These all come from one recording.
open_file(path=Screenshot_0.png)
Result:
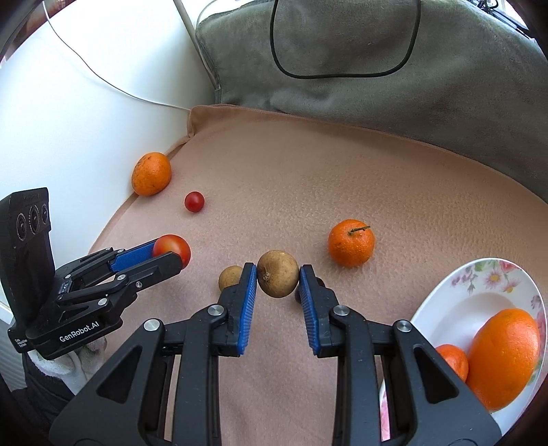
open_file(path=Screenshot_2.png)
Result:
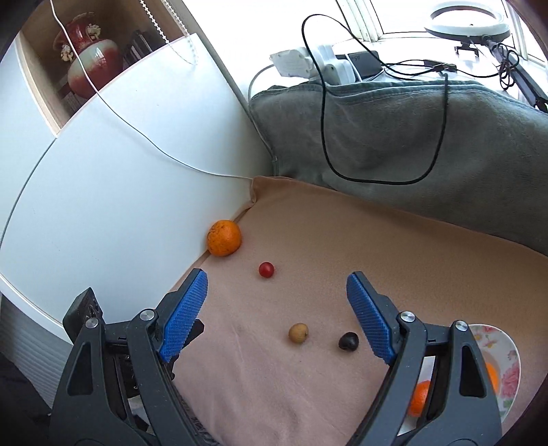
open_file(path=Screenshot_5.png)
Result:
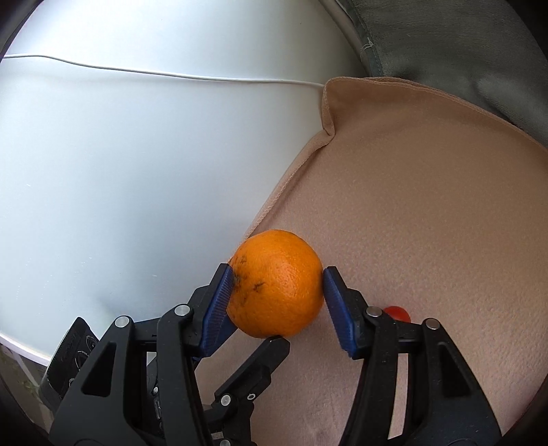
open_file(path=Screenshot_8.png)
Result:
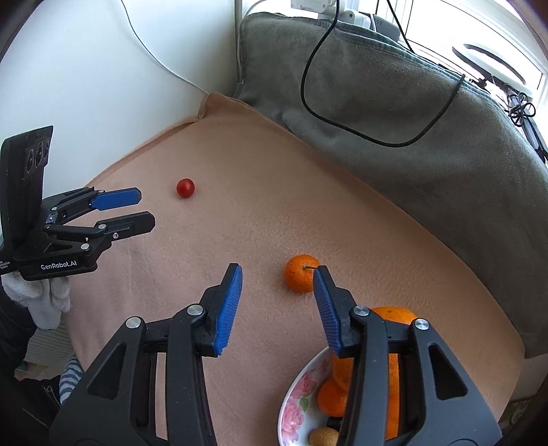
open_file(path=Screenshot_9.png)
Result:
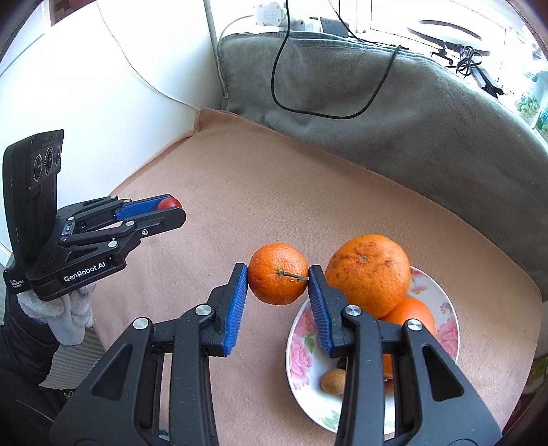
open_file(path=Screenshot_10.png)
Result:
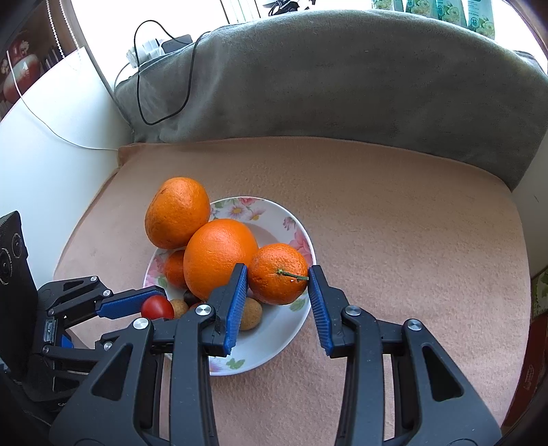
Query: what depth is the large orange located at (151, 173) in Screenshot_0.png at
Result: About 26.9 centimetres.
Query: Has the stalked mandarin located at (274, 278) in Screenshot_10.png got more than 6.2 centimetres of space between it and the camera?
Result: Yes.
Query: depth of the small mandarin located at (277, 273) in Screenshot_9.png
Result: About 10.9 centimetres.
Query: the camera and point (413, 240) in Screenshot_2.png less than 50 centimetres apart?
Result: Yes.
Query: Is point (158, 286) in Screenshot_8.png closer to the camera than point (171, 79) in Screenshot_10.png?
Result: Yes.
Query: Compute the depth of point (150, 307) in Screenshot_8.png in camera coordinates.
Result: About 17.9 centimetres.
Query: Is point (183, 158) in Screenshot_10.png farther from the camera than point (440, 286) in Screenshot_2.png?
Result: Yes.
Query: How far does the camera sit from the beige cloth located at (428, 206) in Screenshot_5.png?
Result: About 13.4 centimetres.
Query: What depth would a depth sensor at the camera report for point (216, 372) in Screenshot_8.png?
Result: About 15.0 centimetres.
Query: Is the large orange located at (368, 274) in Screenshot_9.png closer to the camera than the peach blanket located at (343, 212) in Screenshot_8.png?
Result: Yes.
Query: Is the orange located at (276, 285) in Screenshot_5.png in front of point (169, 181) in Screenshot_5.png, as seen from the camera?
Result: Yes.
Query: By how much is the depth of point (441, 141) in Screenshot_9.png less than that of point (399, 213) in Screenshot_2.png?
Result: 10.9 centimetres.
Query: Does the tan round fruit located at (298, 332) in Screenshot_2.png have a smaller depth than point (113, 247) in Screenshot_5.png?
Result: No.
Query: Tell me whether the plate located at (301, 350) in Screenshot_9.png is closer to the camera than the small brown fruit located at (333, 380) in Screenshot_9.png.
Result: No.
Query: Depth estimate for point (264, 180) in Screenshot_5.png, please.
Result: About 20.7 centimetres.
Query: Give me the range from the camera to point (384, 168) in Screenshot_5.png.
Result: About 16.9 centimetres.
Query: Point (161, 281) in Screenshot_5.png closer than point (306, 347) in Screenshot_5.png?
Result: No.
